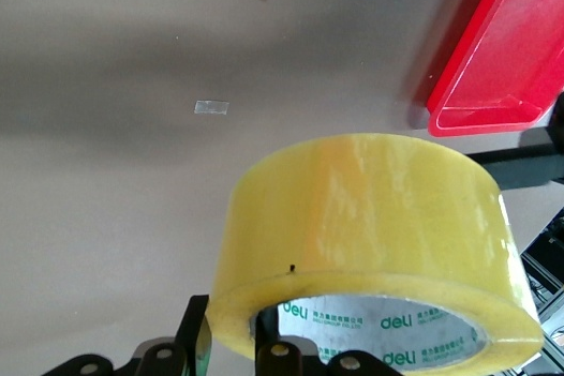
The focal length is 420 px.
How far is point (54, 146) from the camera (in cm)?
31.8
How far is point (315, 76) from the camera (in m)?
0.398
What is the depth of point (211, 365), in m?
0.687
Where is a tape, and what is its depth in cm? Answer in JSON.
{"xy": [374, 237], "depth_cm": 10.8}
